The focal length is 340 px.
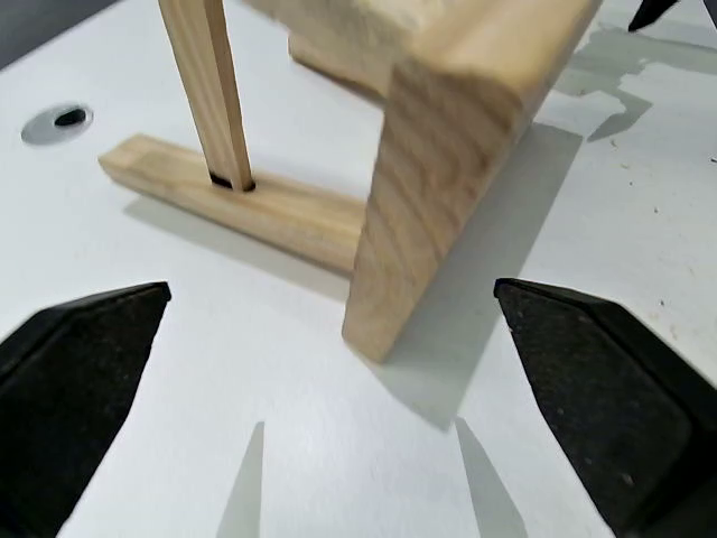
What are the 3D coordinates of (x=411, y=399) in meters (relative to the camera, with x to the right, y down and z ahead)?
(0.027, 0.056, 0.162)

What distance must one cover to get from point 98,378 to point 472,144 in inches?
3.79

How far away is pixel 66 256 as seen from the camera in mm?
210

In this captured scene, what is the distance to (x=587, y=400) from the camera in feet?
0.214

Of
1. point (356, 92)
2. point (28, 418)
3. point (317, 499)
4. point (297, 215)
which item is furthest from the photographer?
point (356, 92)

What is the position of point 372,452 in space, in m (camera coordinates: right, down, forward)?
(0.008, 0.075, 0.150)

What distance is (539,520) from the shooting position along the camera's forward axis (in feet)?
0.439

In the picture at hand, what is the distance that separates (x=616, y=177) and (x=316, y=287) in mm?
230

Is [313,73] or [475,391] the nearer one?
[475,391]

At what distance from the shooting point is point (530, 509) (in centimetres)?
13.6

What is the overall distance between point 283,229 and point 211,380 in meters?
0.088

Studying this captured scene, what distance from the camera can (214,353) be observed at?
0.573 feet

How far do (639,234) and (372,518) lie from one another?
0.227 m

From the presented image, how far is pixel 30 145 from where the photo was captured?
26.8 centimetres

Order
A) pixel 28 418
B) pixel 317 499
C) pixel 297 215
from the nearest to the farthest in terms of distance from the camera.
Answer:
pixel 28 418, pixel 317 499, pixel 297 215

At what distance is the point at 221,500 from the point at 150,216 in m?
0.178

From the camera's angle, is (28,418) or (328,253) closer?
(28,418)

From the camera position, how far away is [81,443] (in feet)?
0.217

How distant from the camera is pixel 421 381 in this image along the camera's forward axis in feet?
0.547

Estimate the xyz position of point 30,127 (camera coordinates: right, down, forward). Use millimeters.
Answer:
(-272, -130, 280)

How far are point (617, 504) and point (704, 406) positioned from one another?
2.4 cm

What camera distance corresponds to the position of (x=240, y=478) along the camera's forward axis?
14.5 centimetres

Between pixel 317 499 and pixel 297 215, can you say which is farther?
pixel 297 215
